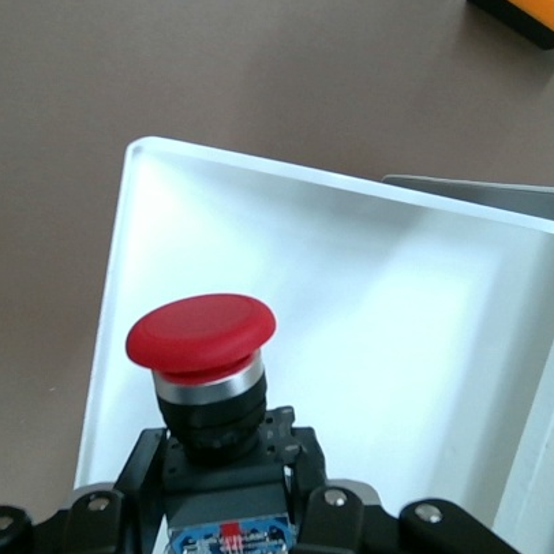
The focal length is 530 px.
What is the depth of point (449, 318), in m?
0.25
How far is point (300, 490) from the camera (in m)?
0.12
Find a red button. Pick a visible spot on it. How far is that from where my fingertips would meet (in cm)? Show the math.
Where the fingertips would meet: pixel (227, 455), depth ≈ 16.4 cm
Red button: pixel (197, 341), depth ≈ 13.6 cm
Forward = object depth − fingertip depth = 13.6 − 16.4 = -2.8 cm
Right of the fingertips ≈ -0.6 cm
Down from the fingertips ≈ -3.9 cm
Distance = √(forward² + right² + down²) = √((-2.8)² + (-0.6)² + (-3.9)²) = 4.8 cm
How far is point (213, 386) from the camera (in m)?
0.14
